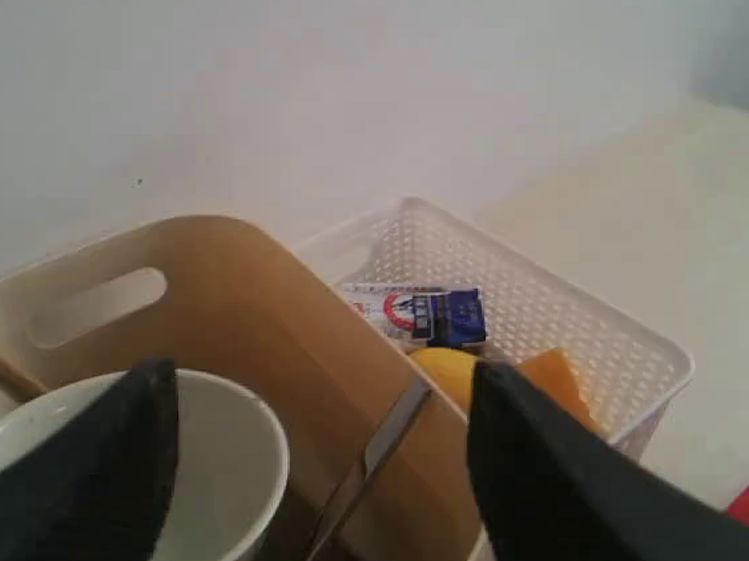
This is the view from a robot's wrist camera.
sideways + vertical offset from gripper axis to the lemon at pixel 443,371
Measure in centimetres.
Right 6.8 cm, then down 13.3 cm.
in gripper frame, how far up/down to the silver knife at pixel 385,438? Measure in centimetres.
Down 10.6 cm.
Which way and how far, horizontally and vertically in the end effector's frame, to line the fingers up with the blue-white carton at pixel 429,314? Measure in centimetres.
Right 6.8 cm, then down 12.6 cm.
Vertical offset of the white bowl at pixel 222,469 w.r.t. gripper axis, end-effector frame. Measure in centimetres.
Down 10.6 cm.
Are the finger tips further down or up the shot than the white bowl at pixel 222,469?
Up.
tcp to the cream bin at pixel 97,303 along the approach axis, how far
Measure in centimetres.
23.5 cm.
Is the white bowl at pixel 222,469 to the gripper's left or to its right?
Left.
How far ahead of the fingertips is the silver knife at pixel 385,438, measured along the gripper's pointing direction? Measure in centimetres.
12.7 cm.
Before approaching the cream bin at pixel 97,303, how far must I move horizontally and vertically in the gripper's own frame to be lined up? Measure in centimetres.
Left 12.8 cm, then down 9.7 cm.
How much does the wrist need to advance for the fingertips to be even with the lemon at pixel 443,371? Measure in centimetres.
22.1 cm.
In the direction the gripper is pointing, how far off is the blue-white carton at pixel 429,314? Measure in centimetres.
27.6 cm.
